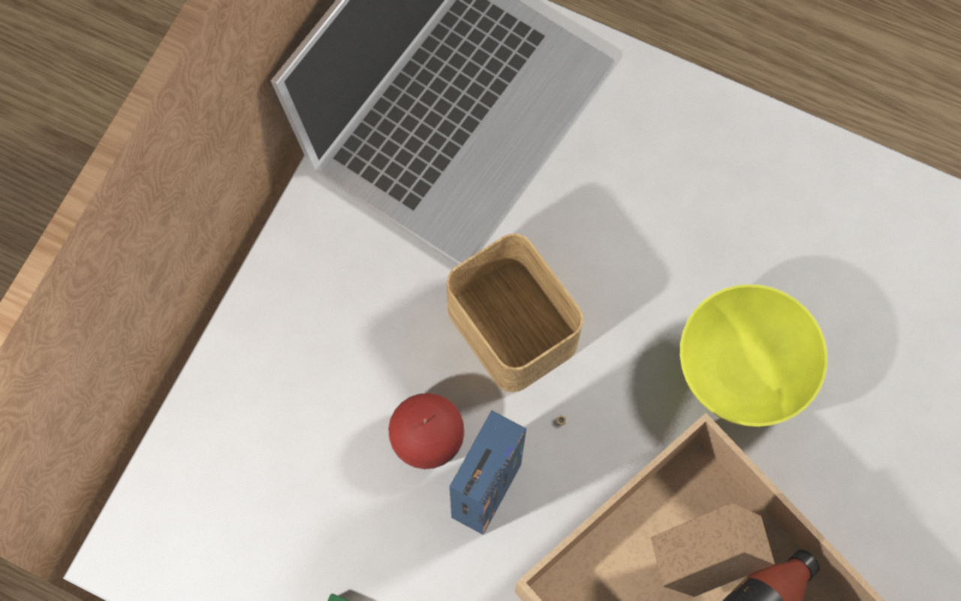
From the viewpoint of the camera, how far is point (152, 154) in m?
1.370

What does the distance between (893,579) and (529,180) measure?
580mm

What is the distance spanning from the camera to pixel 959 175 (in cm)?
246.8

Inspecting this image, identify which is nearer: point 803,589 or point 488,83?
point 803,589

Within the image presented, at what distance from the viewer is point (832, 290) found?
169.2cm

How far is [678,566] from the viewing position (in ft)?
4.941

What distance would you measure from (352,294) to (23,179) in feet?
3.238

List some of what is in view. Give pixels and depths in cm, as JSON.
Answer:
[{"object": "laptop", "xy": [436, 108], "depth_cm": 174.4}]

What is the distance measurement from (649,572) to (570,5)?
1240 millimetres

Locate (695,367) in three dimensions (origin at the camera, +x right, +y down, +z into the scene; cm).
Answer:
(23.0, 7.2, 164.4)

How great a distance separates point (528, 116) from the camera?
5.716 ft

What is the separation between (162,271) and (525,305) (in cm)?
39.7

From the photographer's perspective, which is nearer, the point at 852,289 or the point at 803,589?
the point at 803,589

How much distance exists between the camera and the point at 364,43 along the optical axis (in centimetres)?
166.5

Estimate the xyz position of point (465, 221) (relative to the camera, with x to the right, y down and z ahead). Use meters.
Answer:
(-0.016, -0.087, 1.702)

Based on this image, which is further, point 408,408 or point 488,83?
point 488,83

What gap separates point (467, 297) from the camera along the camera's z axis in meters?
1.684

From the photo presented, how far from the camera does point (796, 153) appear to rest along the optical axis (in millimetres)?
1743
